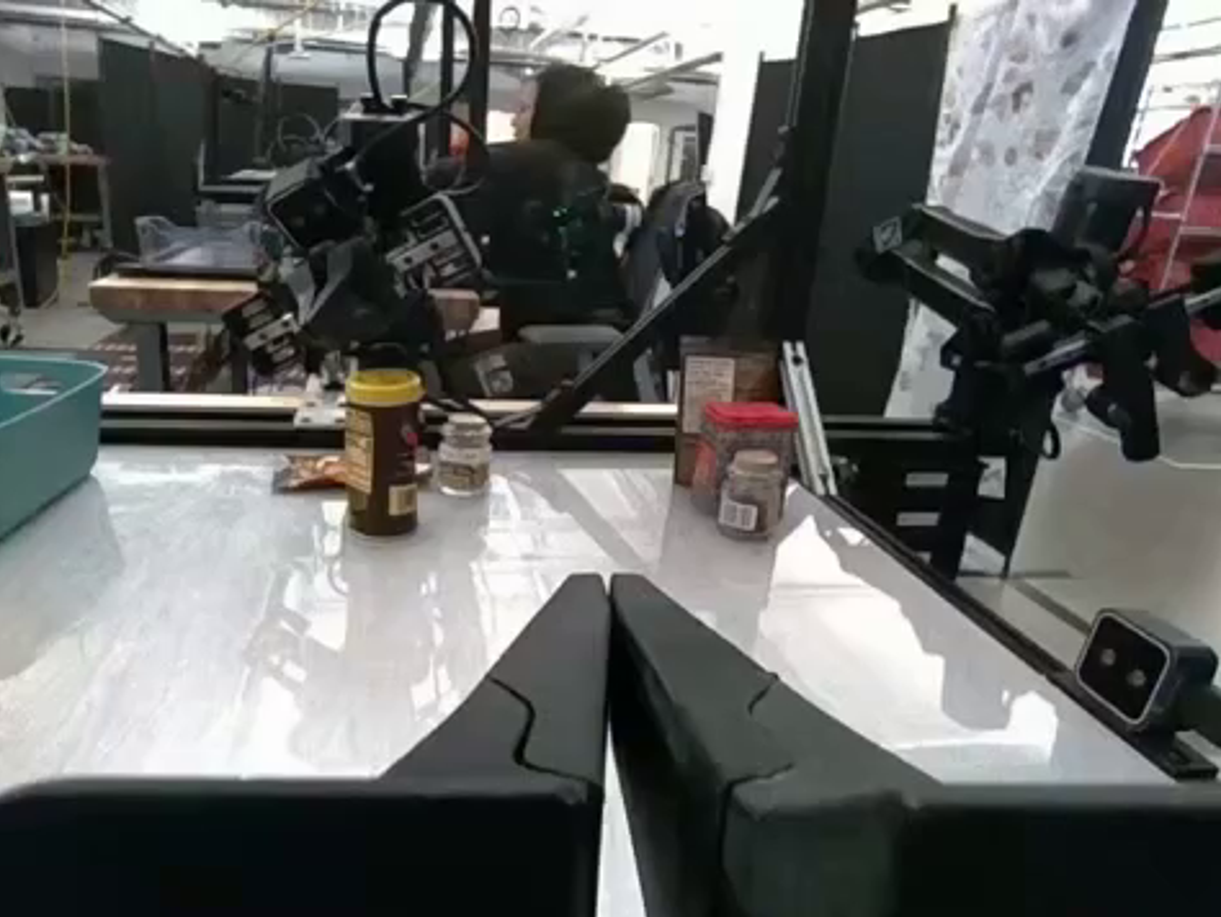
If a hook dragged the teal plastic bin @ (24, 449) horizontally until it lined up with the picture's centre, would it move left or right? right
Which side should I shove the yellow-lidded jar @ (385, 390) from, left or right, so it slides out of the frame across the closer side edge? right
